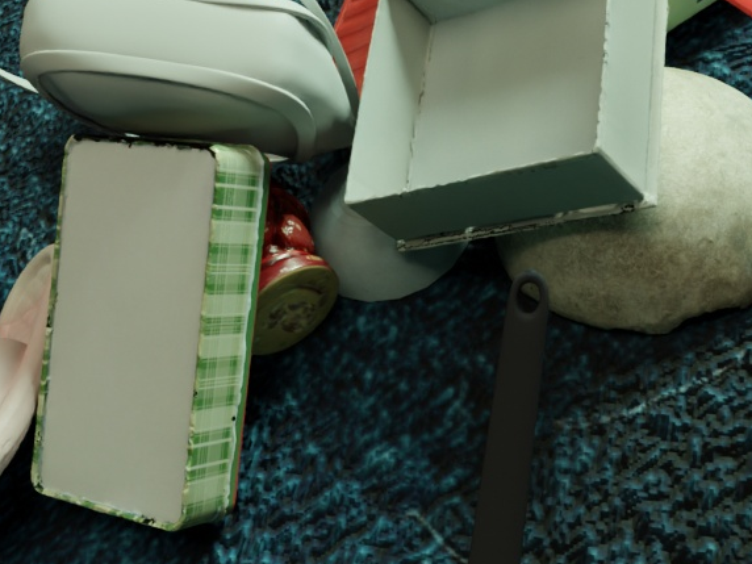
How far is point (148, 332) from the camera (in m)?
0.63
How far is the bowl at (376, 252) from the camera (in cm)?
73.9
